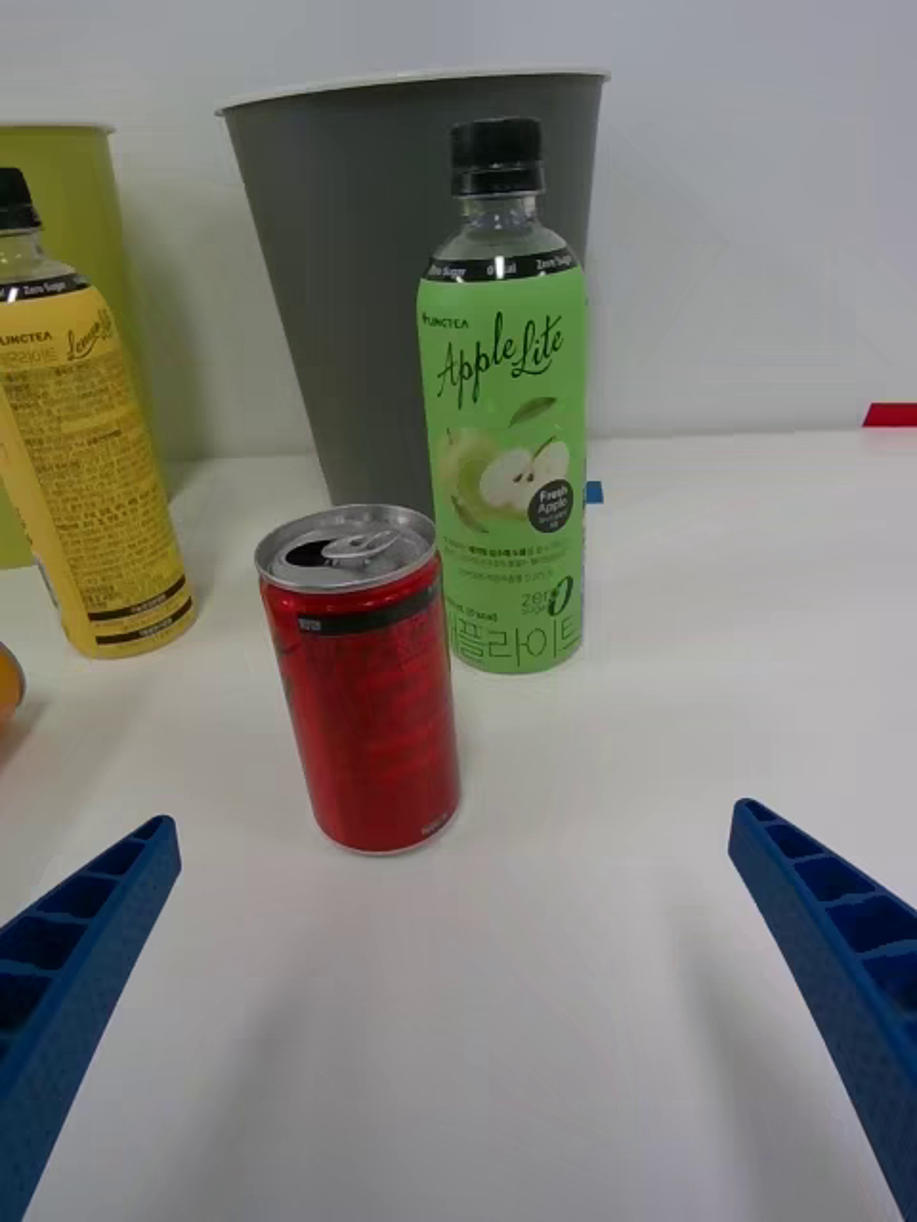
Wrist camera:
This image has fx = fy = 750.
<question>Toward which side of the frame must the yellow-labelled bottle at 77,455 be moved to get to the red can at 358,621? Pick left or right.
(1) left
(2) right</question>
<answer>2</answer>
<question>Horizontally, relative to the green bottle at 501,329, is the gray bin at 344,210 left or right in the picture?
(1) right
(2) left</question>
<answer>2</answer>
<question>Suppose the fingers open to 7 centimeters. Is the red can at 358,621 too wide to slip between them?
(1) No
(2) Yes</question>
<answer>1</answer>
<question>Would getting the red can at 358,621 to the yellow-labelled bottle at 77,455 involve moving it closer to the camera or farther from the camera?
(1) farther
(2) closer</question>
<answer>1</answer>
